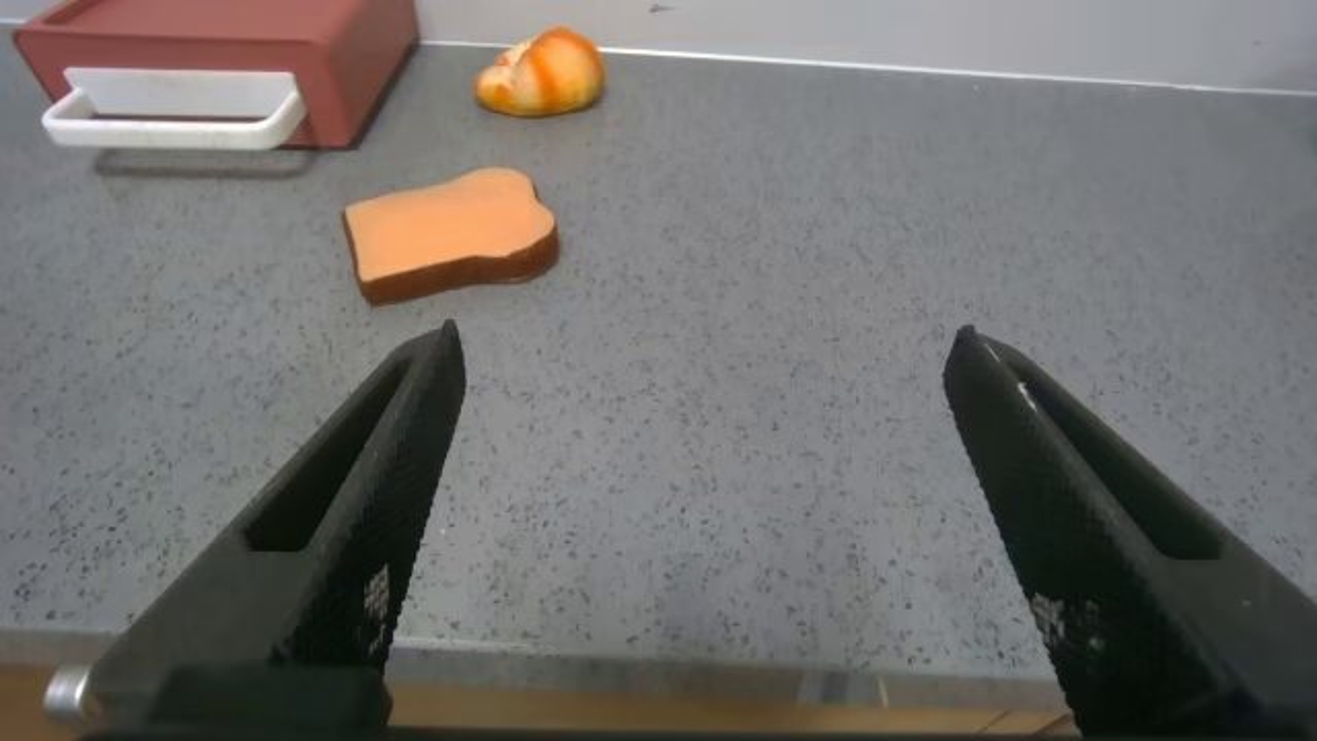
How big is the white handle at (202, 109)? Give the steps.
Physical span ≈ 15.6 cm
Edge pixels: (50, 107), (303, 111)
Apparent span = √((303 − 50)² + (111 − 107)²) = 253 px
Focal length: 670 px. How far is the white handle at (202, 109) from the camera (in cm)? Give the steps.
Distance from the camera = focal length × physical span ÷ apparent span = 670 × 15.6 ÷ 253 = 41.3 cm
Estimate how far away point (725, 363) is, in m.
0.35
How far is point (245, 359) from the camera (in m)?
0.34
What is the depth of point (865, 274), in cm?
40.6
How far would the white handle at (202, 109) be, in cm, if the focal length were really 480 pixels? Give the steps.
Distance from the camera = focal length × physical span ÷ apparent span = 480 × 15.6 ÷ 253 = 29.6 cm
